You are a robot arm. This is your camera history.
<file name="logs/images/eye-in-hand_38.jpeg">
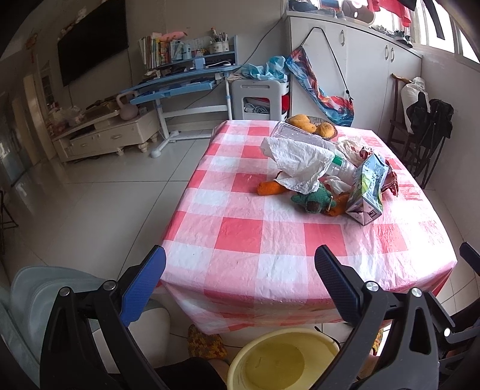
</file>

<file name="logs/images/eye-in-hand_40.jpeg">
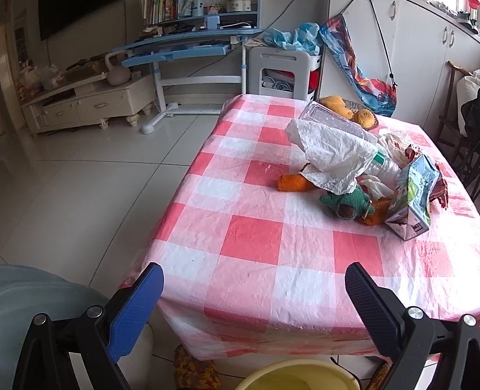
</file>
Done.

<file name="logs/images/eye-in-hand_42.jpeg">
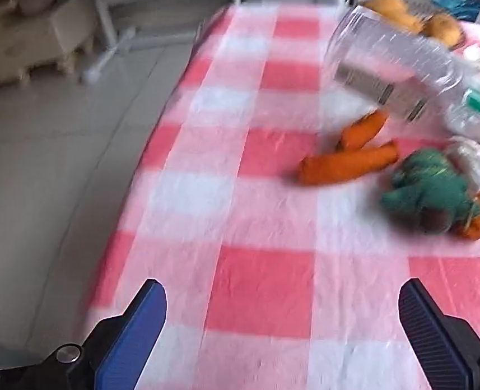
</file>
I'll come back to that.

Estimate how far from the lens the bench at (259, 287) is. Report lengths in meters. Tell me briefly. Depth: 0.186 m.
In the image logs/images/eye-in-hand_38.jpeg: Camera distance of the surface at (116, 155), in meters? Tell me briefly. About 1.449 m from the camera.
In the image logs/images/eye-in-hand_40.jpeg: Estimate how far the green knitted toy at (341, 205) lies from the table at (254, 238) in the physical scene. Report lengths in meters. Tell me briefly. ~0.104 m
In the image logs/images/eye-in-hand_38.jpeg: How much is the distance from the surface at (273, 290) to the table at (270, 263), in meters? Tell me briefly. About 0.034 m, straight-line.
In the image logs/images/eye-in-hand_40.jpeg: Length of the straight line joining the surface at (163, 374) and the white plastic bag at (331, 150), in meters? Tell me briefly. Looks like 0.613 m.
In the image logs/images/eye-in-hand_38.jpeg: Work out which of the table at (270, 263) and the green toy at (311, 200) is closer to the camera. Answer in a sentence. That's the table.
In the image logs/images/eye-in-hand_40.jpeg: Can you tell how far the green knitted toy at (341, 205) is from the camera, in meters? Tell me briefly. Depth: 0.232 m.
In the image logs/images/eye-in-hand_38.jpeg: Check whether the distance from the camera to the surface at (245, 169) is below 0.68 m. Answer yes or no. yes
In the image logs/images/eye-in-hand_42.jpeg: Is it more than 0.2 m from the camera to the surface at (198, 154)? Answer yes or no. yes
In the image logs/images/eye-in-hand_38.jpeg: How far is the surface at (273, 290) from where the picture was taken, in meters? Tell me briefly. About 0.175 m.
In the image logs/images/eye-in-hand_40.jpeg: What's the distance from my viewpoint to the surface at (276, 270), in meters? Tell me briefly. Around 0.198 m.
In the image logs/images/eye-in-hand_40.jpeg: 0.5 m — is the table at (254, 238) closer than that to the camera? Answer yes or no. yes
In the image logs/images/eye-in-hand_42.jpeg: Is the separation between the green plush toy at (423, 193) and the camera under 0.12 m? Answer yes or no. no
